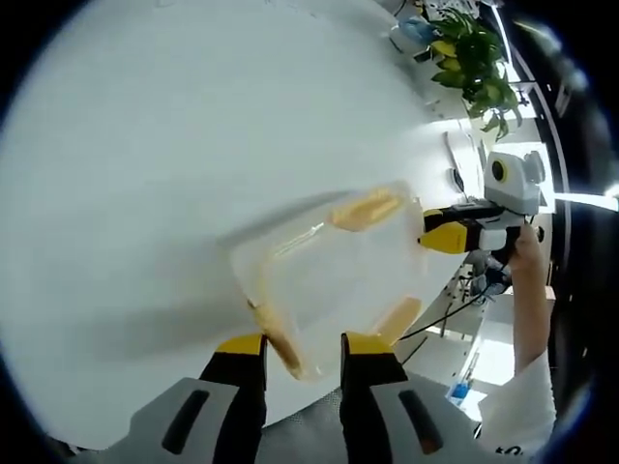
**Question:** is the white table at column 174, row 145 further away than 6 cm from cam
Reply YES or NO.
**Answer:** YES

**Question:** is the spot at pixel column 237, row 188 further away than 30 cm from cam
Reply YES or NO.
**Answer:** NO

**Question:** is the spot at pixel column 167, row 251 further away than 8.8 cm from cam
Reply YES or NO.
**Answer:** YES

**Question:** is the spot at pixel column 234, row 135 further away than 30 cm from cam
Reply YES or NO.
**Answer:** NO

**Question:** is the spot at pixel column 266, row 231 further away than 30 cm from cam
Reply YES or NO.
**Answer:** NO

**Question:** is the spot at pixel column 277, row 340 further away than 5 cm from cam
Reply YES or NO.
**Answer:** YES

